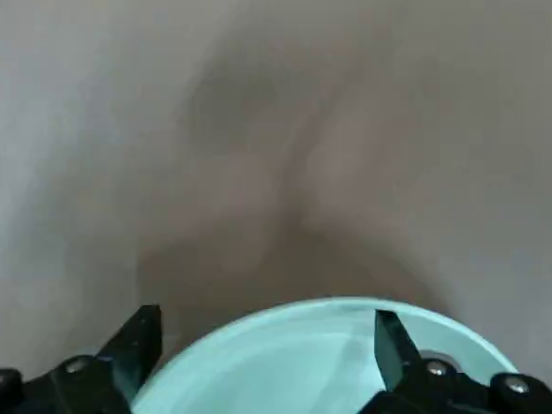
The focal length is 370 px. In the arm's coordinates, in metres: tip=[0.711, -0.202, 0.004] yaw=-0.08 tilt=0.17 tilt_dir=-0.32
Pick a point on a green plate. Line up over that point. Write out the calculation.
Green plate: at (297, 357)
Where the gripper would land: (270, 312)
Offset right in the image ~ 0.011 m
Offset up in the image ~ -0.018 m
Image right, in the arm's axes = (cos(yaw), sin(yaw)) = (cos(-0.08), sin(-0.08)) = (0.997, -0.080)
Image up, in the arm's axes = (-sin(yaw), cos(yaw)) = (0.080, 0.997)
Move = offset right * image right + offset up * image up = 0.011 * (0.997, -0.080) + (-0.018) * (0.080, 0.997) = (0.010, -0.019) m
Goal = tip + move = (0.711, -0.202) + (0.010, -0.019) = (0.721, -0.221) m
Length of the move = sqrt(0.010**2 + (-0.019)**2) = 0.021 m
Lined up before moving (within 0.02 m)? 0.021 >= 0.02, so no
